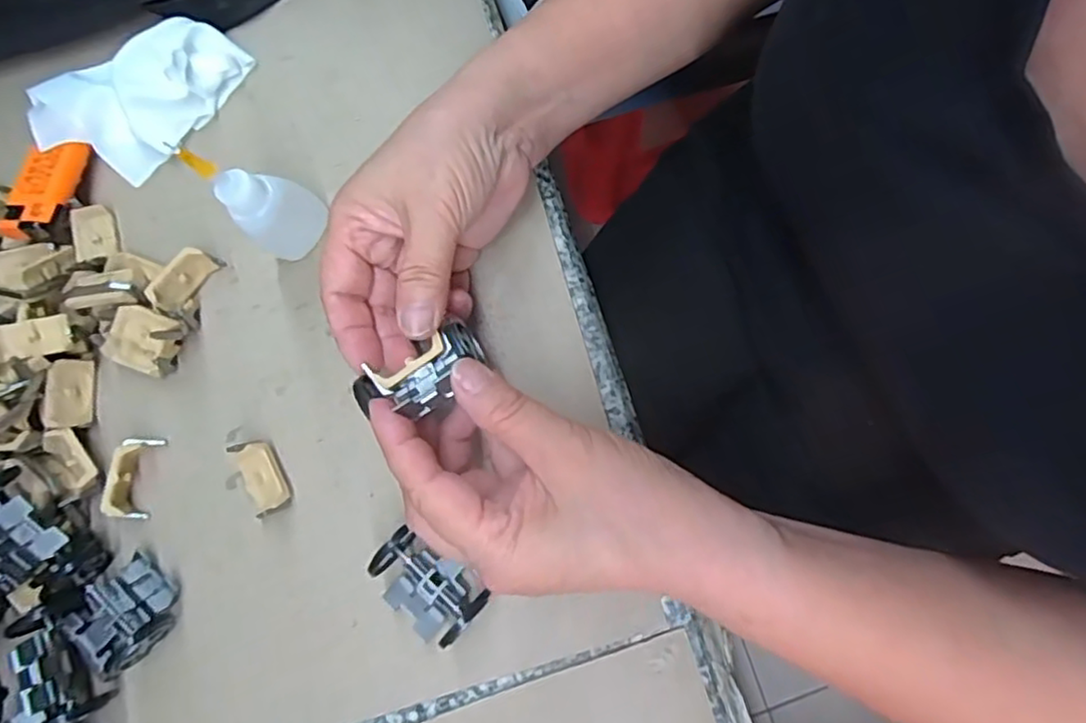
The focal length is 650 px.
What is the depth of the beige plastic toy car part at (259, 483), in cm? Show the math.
Opposite edges: (246, 441), (277, 511)
Physical size: about 3.5 cm
Size in the image = sqrt((277 - 246)^2 + (511 - 441)^2) = 77 px
Distance from the camera = focal length * physical size / size in the image = 650 * 3.5 / 77 = 29.5 cm
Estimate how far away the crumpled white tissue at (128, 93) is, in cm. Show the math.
Opposite edges: (38, 148), (239, 46)
Physical size: about 12.0 cm
Size in the image = sqrt((239 - 38)^2 + (148 - 46)^2) = 225 px
Distance from the camera = focal length * physical size / size in the image = 650 * 12.0 / 225 = 34.7 cm
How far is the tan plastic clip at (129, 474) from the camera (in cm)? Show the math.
Opposite edges: (141, 438), (121, 519)
Physical size: about 3.9 cm
Size in the image = sqrt((141 - 121)^2 + (519 - 438)^2) = 83 px
Distance from the camera = focal length * physical size / size in the image = 650 * 3.9 / 83 = 30.5 cm
